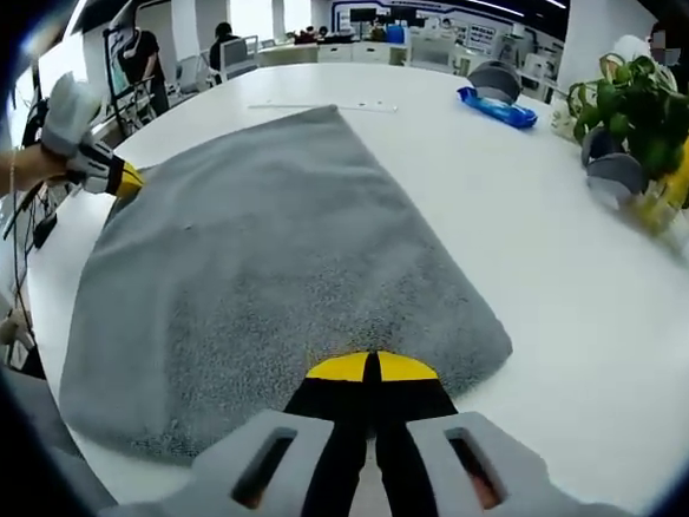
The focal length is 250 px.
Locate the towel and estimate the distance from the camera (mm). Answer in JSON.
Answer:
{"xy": [269, 262], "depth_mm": 154}

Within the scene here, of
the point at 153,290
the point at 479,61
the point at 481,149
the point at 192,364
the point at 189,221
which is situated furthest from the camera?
the point at 479,61

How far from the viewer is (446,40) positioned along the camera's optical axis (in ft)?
5.25

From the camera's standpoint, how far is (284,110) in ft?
1.22

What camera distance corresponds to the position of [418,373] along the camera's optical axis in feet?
0.28

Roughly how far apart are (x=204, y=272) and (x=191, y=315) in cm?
3.3

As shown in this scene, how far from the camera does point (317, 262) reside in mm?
151

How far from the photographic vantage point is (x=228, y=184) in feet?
0.72

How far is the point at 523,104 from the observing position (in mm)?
493

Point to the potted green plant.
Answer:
(635, 103)

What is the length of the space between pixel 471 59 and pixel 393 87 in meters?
2.22

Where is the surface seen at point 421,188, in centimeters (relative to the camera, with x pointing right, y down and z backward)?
(6.9, -6.3, -21.1)

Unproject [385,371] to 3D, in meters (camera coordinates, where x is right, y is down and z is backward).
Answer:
(0.015, 0.045, -0.090)

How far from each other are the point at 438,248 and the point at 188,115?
65.1cm

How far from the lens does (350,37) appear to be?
1971 millimetres

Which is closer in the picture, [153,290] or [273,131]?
[153,290]

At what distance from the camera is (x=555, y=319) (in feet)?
0.40

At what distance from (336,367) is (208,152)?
12.14 inches

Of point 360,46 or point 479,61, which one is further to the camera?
point 360,46
